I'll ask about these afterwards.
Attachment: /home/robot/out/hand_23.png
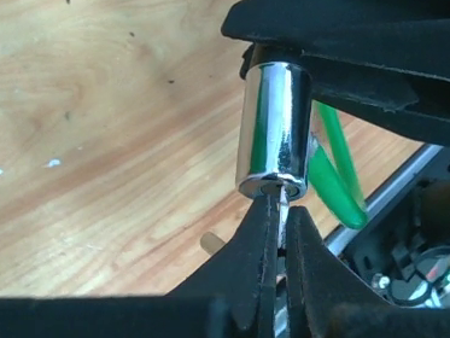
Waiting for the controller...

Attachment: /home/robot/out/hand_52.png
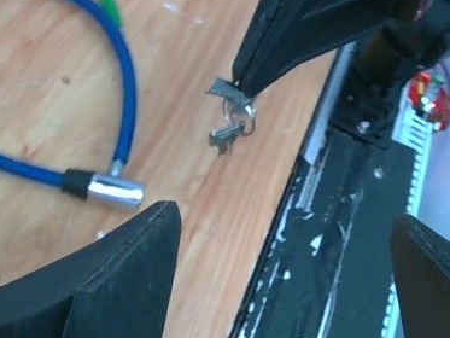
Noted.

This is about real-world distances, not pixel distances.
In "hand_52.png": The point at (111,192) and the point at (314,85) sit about 0.251 m from each other.
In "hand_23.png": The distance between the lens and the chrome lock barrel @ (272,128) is 0.151 m.
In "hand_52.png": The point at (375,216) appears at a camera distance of 0.490 m.
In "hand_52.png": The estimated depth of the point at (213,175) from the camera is 0.467 m.
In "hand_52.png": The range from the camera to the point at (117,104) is 0.471 m.
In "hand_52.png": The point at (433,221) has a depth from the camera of 0.510 m.
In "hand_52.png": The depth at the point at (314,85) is 0.549 m.
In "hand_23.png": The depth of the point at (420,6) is 0.151 m.
